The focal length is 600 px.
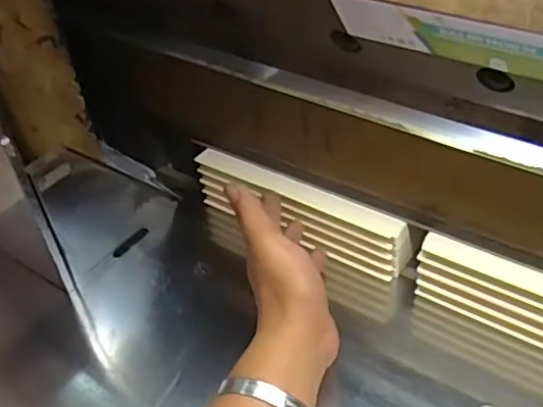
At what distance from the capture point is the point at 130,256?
590 mm

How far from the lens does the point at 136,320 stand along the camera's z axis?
2.013 ft

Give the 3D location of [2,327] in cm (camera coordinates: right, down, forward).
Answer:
(-26.7, 12.3, 60.0)

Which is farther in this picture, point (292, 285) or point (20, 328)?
point (20, 328)

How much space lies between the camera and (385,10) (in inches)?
12.99

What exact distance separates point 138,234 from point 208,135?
122 millimetres

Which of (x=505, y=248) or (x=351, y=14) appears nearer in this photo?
(x=351, y=14)

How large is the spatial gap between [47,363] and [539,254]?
498 mm

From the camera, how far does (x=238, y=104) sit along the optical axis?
552 millimetres

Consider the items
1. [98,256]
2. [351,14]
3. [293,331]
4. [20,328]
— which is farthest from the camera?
[20,328]

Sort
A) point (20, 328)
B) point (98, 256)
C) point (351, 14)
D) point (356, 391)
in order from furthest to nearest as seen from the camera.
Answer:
point (20, 328) → point (98, 256) → point (356, 391) → point (351, 14)

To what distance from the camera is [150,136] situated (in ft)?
2.17

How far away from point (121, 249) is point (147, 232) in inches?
1.28

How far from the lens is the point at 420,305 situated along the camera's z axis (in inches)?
20.68

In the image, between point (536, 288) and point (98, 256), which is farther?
point (98, 256)

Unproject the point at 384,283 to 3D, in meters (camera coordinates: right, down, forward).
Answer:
(0.100, 0.071, 0.534)

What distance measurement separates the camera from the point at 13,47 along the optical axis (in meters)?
0.47

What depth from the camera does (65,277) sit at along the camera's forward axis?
21.12 inches

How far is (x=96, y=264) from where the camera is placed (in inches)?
22.13

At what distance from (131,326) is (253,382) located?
0.836 feet

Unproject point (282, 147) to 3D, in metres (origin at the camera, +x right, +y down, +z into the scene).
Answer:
(0.010, -0.051, 0.544)

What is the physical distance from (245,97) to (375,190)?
141 millimetres

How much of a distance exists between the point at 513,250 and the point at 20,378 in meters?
0.49
